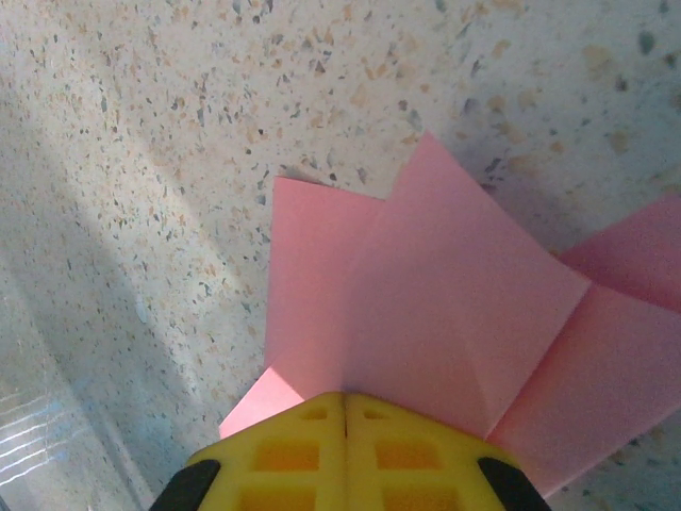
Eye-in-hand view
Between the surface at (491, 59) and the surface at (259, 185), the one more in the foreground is the surface at (491, 59).
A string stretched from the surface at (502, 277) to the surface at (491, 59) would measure 0.032m.
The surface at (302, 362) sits 0.099m from the camera.
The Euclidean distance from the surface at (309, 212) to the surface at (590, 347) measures 0.056m.
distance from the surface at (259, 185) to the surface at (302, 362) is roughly 0.043m
